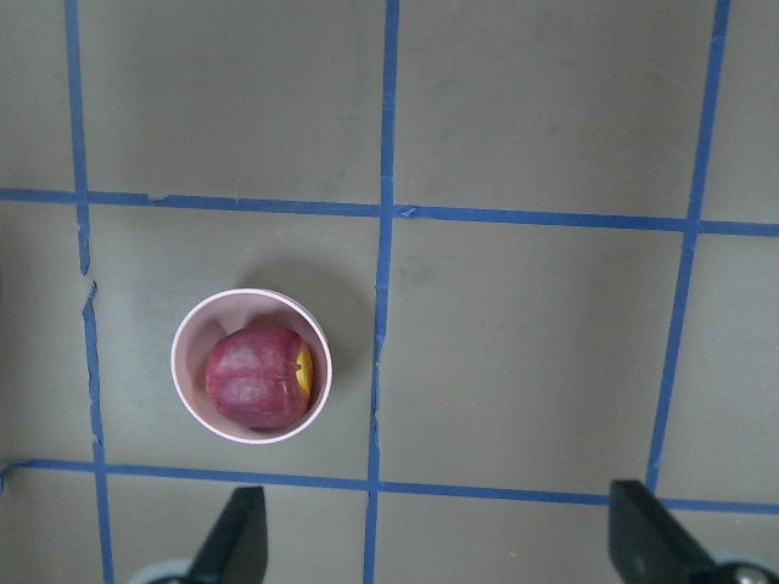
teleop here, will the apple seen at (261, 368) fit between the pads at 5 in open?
yes
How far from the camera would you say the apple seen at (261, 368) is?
Somewhere near 40.5 cm.
